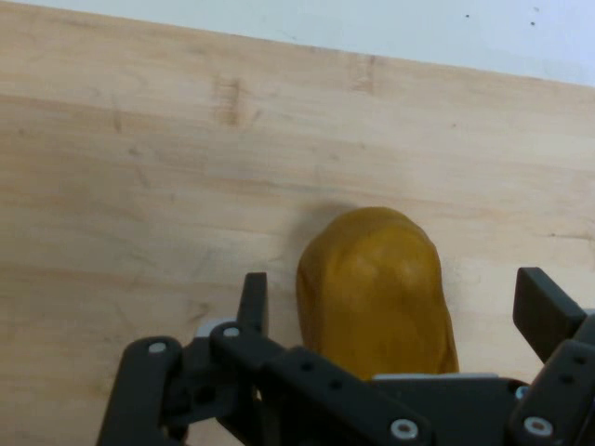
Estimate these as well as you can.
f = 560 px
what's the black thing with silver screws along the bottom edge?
the robot's gripper
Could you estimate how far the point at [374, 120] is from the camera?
Roughly 24.9 centimetres
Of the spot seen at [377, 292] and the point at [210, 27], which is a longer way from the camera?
The point at [210, 27]
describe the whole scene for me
A smooth, rounded mustard-brown lump sits on a light wooden surface. Black gripper fingers reach in from the bottom, one on each side of it. A pale white-blue area runs along the top beyond the wood's edge.
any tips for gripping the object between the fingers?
Close slowly with light force around its sides, since it's rounded and could slip or deform.
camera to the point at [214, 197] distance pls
Roughly 23.3 centimetres
